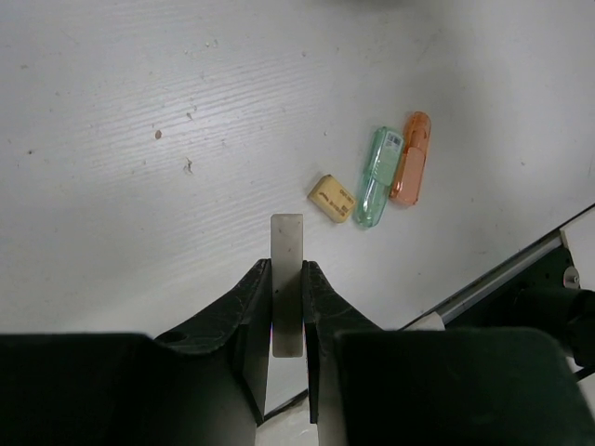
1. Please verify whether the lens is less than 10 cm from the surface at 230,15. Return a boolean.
false
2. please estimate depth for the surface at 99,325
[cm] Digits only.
21.8
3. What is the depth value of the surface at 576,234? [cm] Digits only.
41.8
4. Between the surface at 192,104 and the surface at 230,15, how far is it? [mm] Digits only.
73
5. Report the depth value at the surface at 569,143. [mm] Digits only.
425
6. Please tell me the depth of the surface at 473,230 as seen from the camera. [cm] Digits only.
35.4
